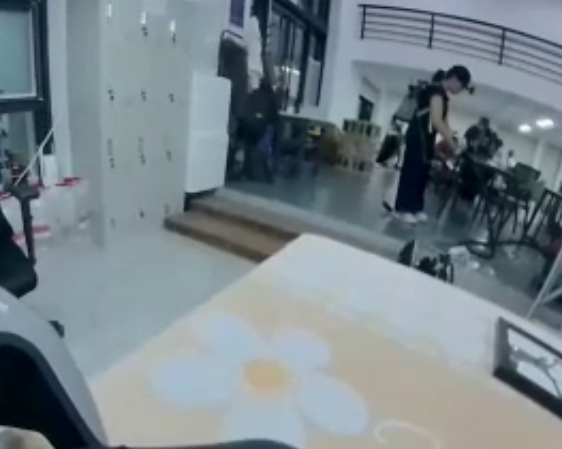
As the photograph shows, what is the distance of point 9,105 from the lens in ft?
5.544

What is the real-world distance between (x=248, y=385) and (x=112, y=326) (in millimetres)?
1317

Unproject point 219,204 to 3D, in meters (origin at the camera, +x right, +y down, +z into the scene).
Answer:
(-0.513, -0.181, 2.766)

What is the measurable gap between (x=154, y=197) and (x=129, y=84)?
0.855 m

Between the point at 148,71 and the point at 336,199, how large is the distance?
211.1 cm

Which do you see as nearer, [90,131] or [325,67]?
[90,131]

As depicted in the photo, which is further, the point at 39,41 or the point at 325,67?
the point at 325,67

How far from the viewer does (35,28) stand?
1737 millimetres

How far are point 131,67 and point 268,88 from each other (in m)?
1.663

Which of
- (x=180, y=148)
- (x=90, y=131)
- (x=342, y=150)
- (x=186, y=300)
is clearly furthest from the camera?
(x=342, y=150)

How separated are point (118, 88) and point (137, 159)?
1.651 feet

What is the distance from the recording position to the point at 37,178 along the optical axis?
187.8cm

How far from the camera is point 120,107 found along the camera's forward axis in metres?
1.893

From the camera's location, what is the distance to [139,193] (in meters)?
2.221

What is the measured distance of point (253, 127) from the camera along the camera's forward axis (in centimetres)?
326.7

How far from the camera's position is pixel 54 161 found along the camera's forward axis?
1.921 metres

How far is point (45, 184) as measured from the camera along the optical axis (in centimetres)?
184.8

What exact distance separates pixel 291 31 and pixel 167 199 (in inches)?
127.83

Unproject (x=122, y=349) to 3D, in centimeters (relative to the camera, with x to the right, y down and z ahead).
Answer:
(-64.8, 52.5, 117.0)

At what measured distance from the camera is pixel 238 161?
3450 millimetres

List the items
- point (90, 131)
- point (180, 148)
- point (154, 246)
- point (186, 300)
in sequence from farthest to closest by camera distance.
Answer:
point (180, 148) → point (154, 246) → point (90, 131) → point (186, 300)

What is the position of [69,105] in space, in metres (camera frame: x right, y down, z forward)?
(-1.354, -0.897, 1.876)

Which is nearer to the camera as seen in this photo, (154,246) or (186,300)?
(186,300)
